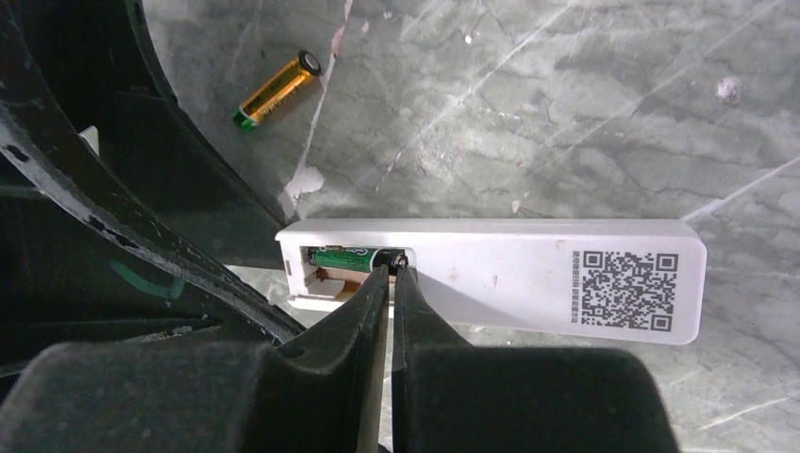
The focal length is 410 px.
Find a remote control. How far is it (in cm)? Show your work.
Pixel: (528, 269)
Endpoints: (284, 268), (704, 283)
Size in the image = √((704 - 284)² + (283 - 268)²) = 420 px
Physical size ≈ 14.7 cm
Distance = focal length × physical size / size in the image = 410 × 14.7 / 420 = 14.3 cm
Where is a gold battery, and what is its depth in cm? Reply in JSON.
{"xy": [275, 92], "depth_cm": 15.1}
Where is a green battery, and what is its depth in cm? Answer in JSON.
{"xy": [344, 259], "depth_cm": 16.0}
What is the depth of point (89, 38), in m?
0.129
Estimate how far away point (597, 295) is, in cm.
12.7
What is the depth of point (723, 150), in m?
0.119
